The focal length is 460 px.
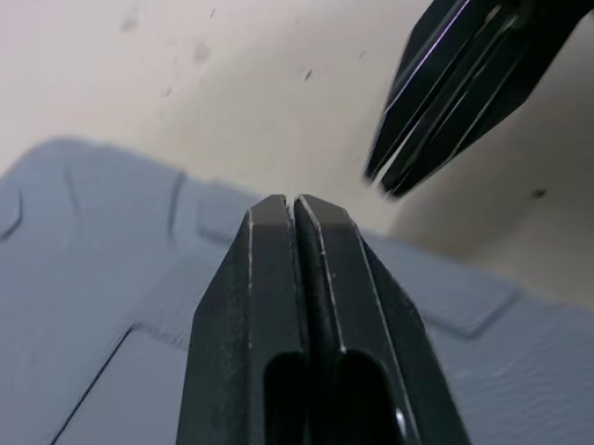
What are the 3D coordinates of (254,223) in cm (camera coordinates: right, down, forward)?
(-0.7, 0.0, 7.6)

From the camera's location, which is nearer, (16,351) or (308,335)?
(308,335)

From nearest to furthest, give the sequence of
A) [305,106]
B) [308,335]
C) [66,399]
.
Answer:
[308,335], [66,399], [305,106]

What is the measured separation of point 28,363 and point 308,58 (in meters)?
0.172

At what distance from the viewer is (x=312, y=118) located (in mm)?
189

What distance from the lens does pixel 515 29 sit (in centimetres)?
11.5

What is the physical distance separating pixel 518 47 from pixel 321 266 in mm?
86

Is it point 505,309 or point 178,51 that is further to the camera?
point 178,51

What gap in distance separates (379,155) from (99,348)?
3.32 inches

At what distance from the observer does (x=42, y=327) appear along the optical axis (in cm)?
10.9

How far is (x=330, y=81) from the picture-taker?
0.669ft

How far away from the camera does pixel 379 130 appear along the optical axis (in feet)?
0.386

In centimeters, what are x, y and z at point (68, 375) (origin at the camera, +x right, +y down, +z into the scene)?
(-5.2, 3.5, 10.2)

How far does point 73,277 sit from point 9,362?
0.078 feet

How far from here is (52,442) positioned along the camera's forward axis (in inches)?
3.73

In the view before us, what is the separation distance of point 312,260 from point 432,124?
2.38 inches

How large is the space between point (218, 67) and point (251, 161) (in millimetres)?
70

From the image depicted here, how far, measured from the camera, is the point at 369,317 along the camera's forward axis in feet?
0.205

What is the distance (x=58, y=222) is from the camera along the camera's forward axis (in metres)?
0.124

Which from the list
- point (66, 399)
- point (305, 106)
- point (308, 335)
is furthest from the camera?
point (305, 106)

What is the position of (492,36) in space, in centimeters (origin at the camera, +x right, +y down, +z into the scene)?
(4.9, -4.7, 11.3)

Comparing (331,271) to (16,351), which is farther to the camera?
(16,351)

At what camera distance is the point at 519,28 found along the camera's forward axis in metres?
0.115
